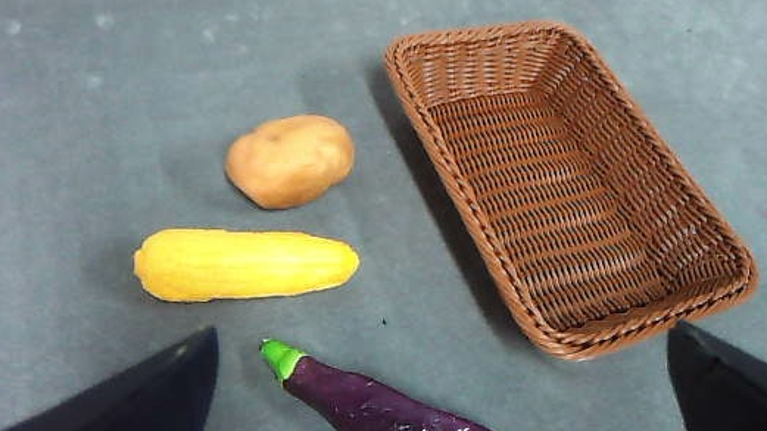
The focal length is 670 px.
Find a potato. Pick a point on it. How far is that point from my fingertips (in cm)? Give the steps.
Where the fingertips would meet: at (445, 346), depth ~ 13.3 cm
Potato: at (284, 162), depth ~ 44.7 cm
Ahead = object depth - fingertip depth = 44.7 - 13.3 = 31.4 cm
Right of the fingertips ~ -10.7 cm
Down from the fingertips ~ -6.0 cm
Distance = sqrt(ahead**2 + right**2 + down**2) = sqrt(31.4**2 + (-10.7)**2 + (-6.0)**2) = 33.7 cm
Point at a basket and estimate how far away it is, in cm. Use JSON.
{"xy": [602, 243], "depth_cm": 52.9}
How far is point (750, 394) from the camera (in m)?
0.103
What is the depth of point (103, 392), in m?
0.101
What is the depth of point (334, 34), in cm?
61.2
